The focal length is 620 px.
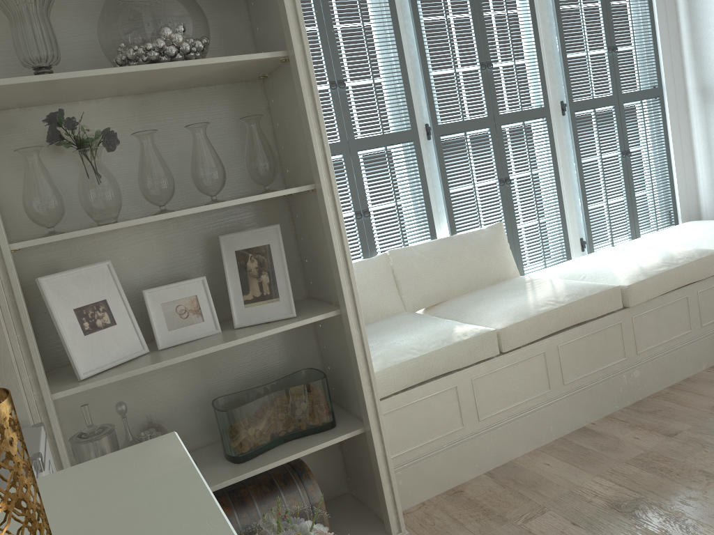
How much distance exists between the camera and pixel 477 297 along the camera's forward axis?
10.7 ft

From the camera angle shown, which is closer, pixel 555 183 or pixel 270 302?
pixel 270 302

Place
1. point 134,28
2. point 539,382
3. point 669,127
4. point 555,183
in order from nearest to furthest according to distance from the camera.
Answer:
point 134,28
point 539,382
point 555,183
point 669,127

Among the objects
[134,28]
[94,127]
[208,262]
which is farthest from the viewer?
[208,262]

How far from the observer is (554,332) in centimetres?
294

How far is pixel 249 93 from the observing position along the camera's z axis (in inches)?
85.1

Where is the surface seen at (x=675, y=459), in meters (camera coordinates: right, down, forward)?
(1.32, 0.79, 2.55)

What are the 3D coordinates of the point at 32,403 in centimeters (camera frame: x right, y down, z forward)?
(-83, 35, 157)

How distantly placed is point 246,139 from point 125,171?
40 centimetres

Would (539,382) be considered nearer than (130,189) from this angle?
No

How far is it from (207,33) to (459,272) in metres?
1.96

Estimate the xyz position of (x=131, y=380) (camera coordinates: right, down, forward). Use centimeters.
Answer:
(-74, 37, 204)

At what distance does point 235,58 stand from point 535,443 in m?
2.13

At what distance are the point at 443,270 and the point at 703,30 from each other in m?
2.54

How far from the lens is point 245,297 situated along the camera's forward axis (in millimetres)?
2002

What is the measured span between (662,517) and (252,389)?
1.52 meters

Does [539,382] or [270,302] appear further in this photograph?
[539,382]

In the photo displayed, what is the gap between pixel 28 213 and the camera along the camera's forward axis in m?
1.73

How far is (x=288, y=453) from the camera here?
1960 millimetres

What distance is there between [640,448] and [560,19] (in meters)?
2.55

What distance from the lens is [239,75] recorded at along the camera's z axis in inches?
79.8

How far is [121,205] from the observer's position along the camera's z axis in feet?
6.09

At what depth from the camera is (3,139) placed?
6.06ft
